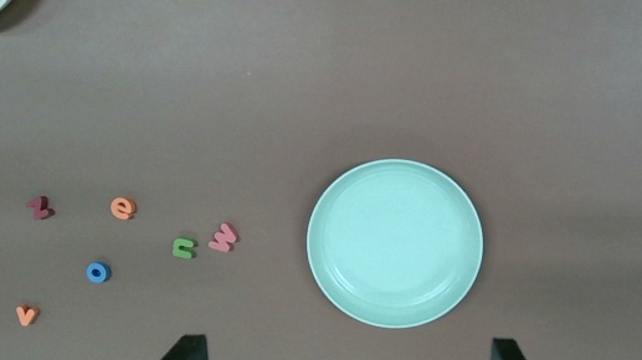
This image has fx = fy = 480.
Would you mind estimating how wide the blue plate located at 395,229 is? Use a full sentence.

The width across the blue plate located at 395,229 works out to 198 mm.

